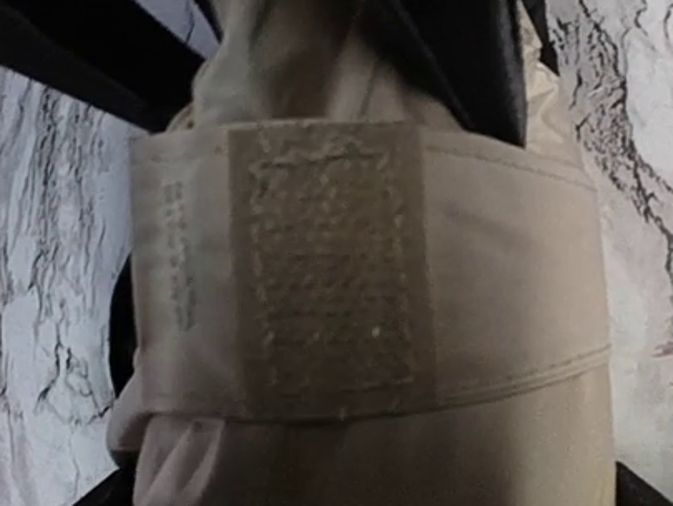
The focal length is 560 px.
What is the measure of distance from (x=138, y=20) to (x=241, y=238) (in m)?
0.036

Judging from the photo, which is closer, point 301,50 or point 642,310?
point 301,50

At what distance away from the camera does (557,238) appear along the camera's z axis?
69 mm

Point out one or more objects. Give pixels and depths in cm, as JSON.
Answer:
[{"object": "umbrella", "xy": [369, 470], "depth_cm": 5.4}]

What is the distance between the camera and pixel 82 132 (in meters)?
0.173

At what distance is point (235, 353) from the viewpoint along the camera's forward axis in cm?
5.5

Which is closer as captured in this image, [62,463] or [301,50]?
[301,50]

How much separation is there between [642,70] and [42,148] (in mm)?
190

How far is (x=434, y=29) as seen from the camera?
51 mm

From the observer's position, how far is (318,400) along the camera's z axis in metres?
0.054

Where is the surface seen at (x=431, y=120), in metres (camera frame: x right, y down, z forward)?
(0.010, -0.014, 0.060)

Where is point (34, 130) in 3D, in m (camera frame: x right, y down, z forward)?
(-0.115, -0.044, 0.188)

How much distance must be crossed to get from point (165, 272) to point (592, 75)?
91 mm

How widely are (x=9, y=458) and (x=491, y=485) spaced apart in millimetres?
202

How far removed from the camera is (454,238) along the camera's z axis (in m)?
0.057

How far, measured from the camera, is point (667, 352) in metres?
0.092

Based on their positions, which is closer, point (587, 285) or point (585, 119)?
point (587, 285)

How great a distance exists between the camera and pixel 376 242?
5.5 centimetres
